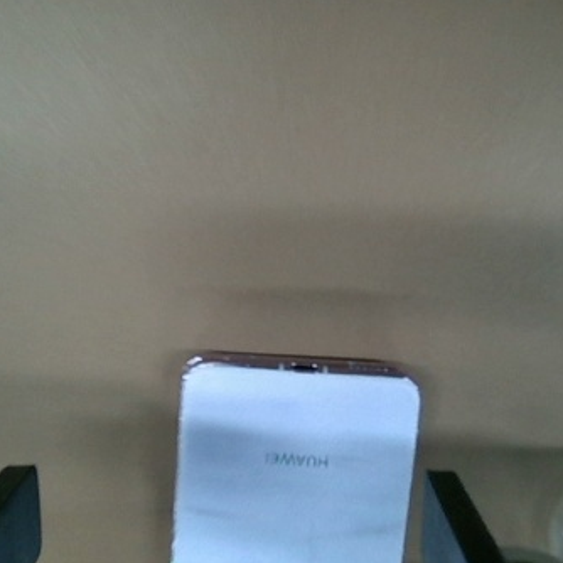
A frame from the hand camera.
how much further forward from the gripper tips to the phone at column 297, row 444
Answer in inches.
Approximately 1.5 inches.

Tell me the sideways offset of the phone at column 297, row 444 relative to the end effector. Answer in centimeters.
1.6 centimeters to the right or so.

